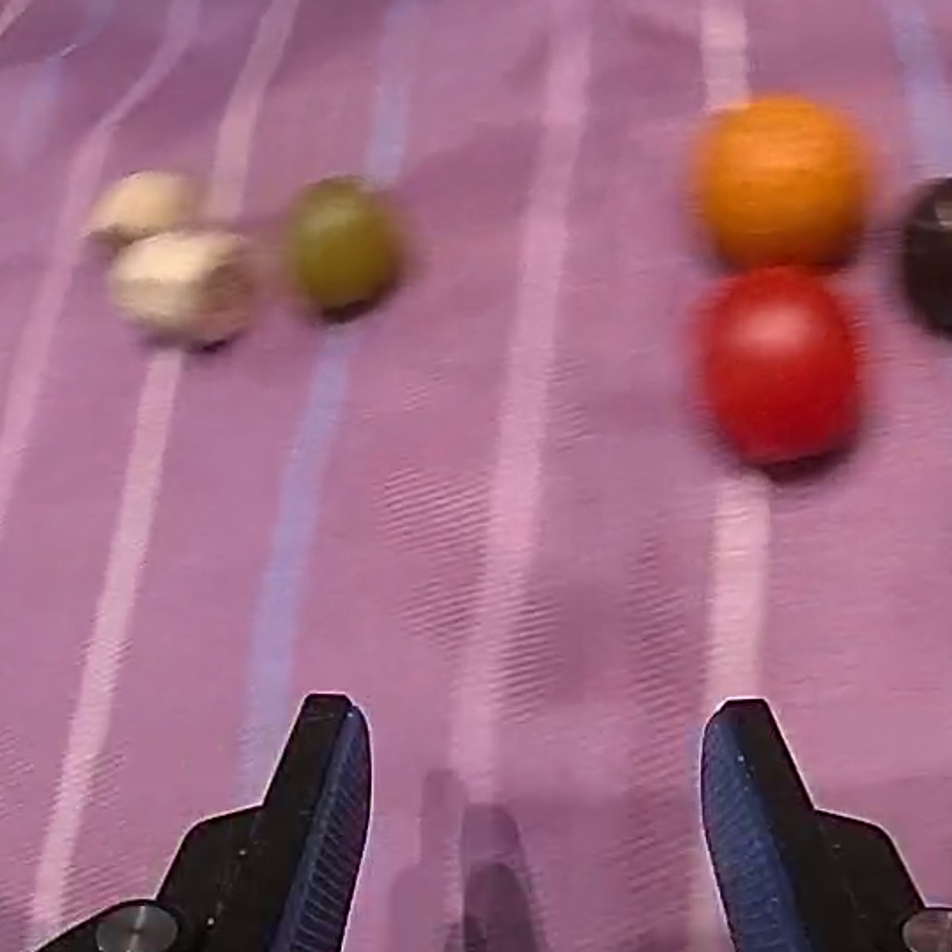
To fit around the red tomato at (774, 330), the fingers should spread 2.6 centimeters.
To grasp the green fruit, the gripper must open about 2.4 centimeters.
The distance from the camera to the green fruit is 21.7 centimeters.
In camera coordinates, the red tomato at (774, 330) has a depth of 17.0 centimeters.
